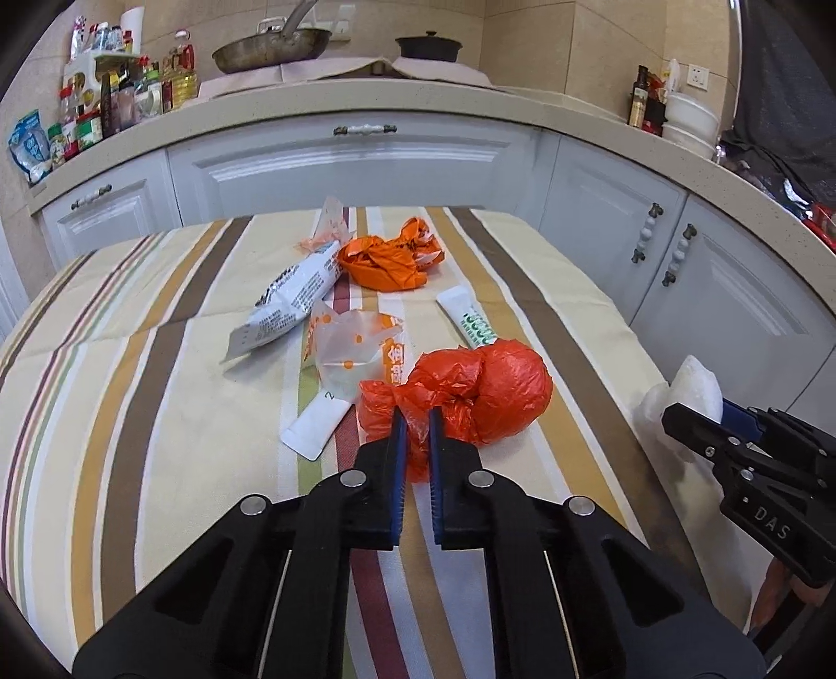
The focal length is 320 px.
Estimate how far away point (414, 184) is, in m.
0.623
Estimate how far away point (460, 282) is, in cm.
26.2
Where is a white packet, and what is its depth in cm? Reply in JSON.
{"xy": [303, 283], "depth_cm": 20.8}
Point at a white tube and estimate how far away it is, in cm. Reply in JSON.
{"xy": [309, 432], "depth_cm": 15.0}
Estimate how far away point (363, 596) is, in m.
0.098
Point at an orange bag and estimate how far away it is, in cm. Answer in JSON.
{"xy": [491, 390], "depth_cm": 12.9}
